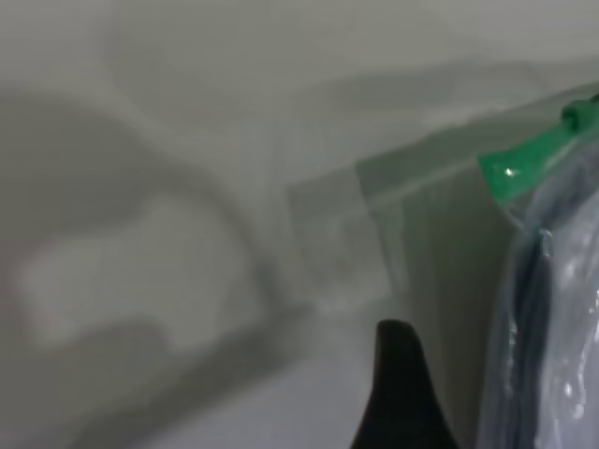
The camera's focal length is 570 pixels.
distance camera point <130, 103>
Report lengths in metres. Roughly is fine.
0.13 m
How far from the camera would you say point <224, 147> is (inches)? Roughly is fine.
6 in
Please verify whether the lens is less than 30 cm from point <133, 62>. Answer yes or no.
yes
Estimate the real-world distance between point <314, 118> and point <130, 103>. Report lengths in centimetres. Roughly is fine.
5 cm
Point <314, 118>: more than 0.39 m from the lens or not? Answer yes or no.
no
